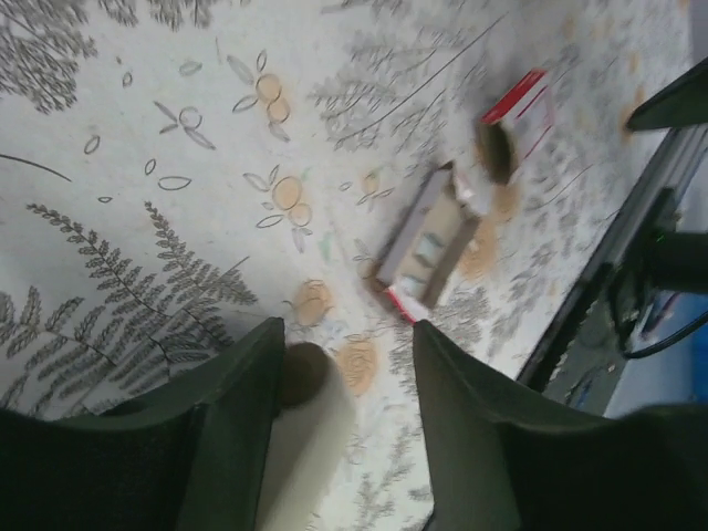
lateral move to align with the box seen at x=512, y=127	Right by 8.8 cm.
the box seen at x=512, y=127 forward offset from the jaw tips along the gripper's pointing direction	12.4 cm.
